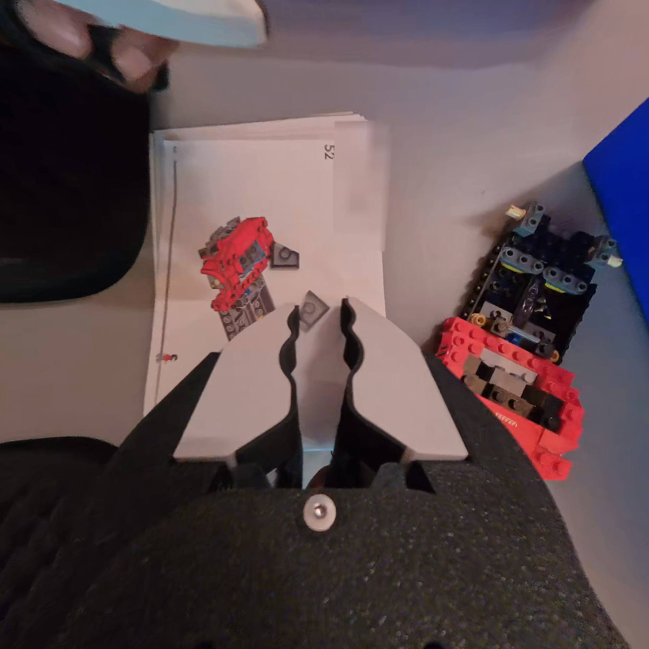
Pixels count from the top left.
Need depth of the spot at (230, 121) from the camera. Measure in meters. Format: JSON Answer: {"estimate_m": 0.166}
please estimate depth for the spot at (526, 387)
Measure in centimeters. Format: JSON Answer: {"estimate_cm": 13.3}
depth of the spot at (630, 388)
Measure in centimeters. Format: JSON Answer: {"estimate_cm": 14.7}
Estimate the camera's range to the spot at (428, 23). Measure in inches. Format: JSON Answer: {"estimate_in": 6.6}
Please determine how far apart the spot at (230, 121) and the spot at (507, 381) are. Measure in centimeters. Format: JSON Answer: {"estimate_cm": 21.2}
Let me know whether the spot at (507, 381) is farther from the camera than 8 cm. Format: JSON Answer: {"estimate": true}
